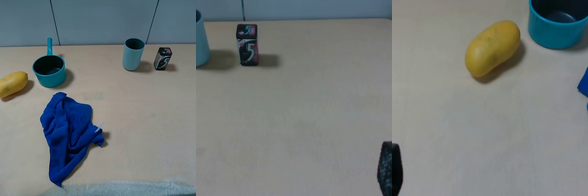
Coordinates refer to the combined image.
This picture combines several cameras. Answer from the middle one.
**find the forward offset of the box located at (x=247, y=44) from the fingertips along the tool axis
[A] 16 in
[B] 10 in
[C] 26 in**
A

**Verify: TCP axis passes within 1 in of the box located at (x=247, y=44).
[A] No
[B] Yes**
A

